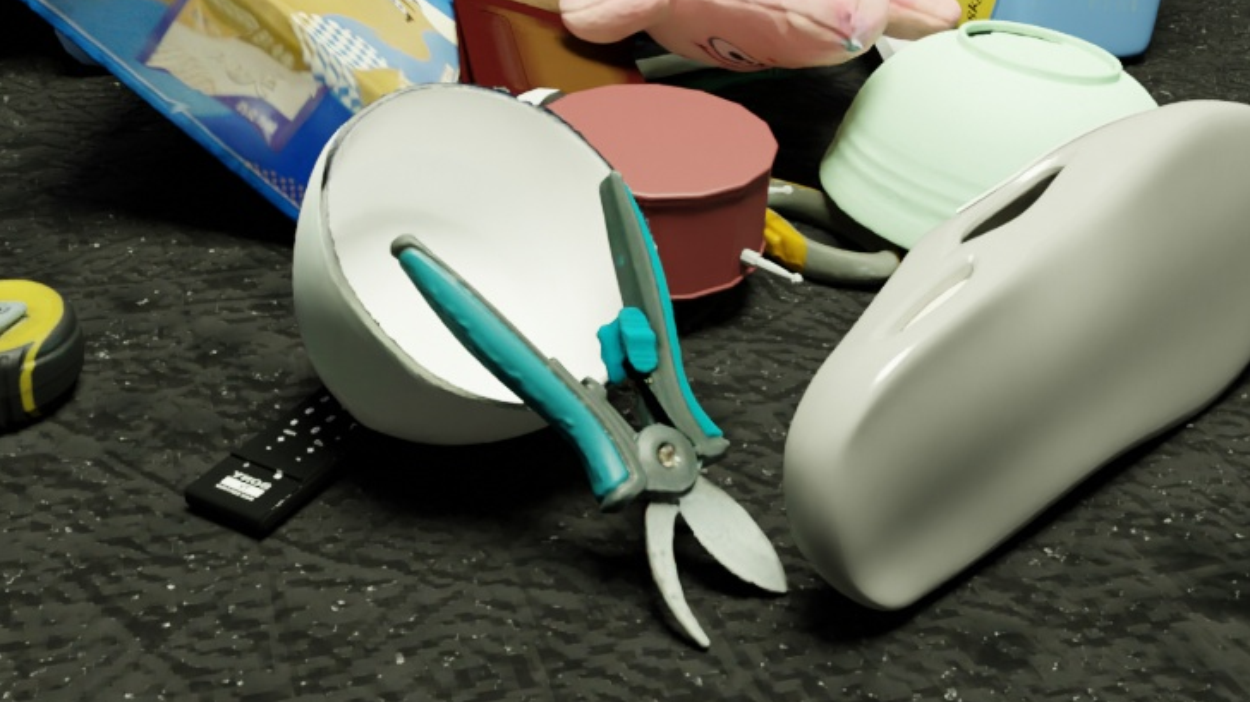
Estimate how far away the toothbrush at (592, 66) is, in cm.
79.3
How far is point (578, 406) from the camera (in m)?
0.445
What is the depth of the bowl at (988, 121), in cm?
65.2
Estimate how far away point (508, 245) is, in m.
0.468
